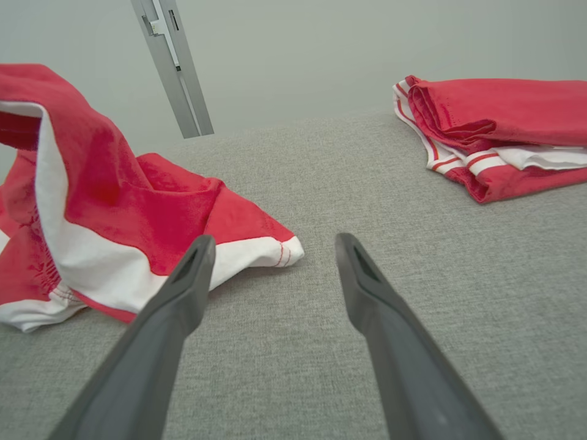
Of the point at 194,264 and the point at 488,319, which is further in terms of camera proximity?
the point at 488,319

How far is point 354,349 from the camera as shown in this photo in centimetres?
15.3

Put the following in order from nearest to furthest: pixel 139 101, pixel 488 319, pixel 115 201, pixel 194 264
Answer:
pixel 194 264 → pixel 488 319 → pixel 115 201 → pixel 139 101

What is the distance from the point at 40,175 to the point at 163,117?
0.601 m

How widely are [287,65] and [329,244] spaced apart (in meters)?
0.543

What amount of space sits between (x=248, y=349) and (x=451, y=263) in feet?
0.414

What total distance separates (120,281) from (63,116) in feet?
0.319

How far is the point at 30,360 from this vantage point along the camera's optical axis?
0.524 ft

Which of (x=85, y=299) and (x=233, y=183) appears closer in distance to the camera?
(x=85, y=299)

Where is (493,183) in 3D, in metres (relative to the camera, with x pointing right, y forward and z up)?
(0.131, 0.209, 0.024)

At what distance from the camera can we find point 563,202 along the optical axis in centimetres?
21.3

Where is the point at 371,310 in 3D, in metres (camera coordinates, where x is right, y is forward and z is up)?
(0.020, 0.081, -0.024)

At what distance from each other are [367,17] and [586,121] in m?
0.475

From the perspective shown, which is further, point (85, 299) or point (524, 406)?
point (85, 299)

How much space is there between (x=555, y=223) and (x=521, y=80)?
18.9 cm

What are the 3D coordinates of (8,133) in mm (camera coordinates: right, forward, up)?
(-152, 143, 46)

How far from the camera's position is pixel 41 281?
6.68 inches

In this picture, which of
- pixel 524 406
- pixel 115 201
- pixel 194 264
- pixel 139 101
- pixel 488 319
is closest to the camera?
pixel 194 264

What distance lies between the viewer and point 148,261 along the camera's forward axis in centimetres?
17.8

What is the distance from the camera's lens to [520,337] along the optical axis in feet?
0.496

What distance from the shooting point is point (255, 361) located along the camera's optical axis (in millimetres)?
151

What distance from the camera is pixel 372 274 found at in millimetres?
91

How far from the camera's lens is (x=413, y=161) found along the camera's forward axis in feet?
0.885
